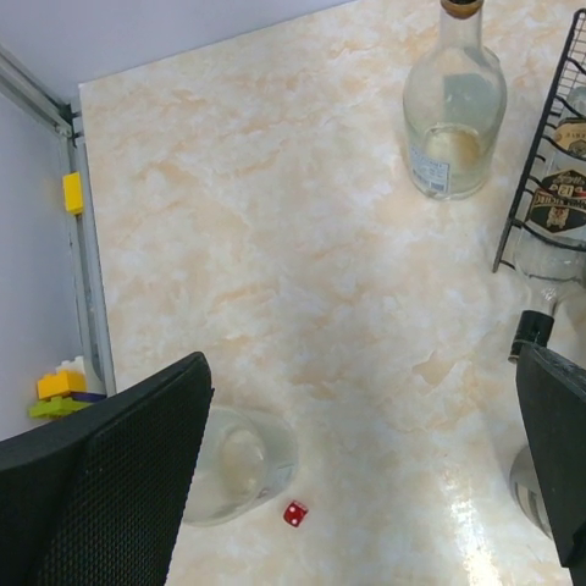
### When handing tools across in bottom-to-top image order, which of the black bottle cap at (535,322) or the label at (431,171) passes over last? Format: JSON
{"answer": "the label"}

### Reading the image from its right edge, does the label at (431,171) come later than the black bottle cap at (535,322)? Format: JSON
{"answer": "yes"}

### If you faced the camera, which of your ears, left or right, would be nearer to the label at (431,171)? Format: JSON
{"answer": "left"}

### If a level laser beam moves downward across the image from its top, which of the label at (431,171) or the black bottle cap at (535,322) does it cross first? Format: JSON
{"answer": "the label"}

